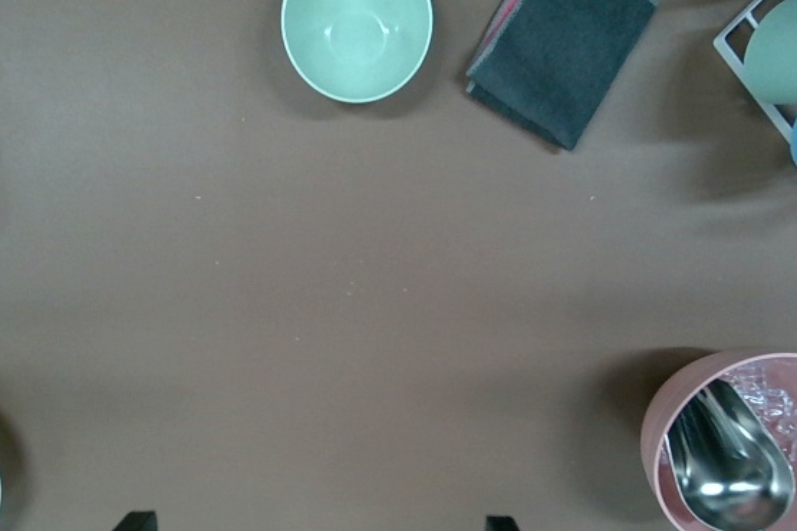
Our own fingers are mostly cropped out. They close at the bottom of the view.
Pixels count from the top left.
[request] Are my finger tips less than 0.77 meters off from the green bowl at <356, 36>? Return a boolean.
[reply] true
